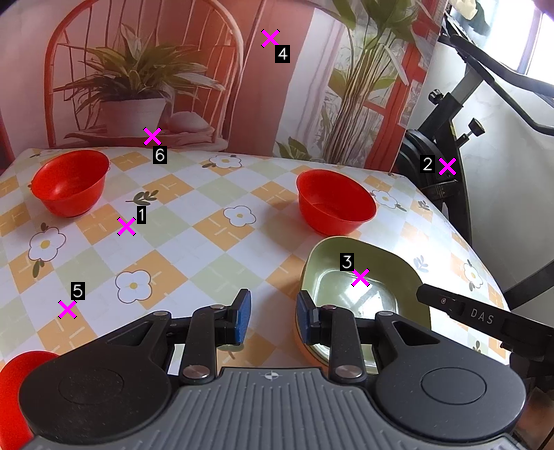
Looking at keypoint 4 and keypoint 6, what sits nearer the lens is keypoint 4.
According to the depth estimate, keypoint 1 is 282 millimeters from the camera.
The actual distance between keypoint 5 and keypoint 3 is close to 316 millimeters.
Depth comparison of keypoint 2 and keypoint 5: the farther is keypoint 2.
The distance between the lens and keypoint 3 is 278 millimeters.
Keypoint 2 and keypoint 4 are 624 millimeters apart.
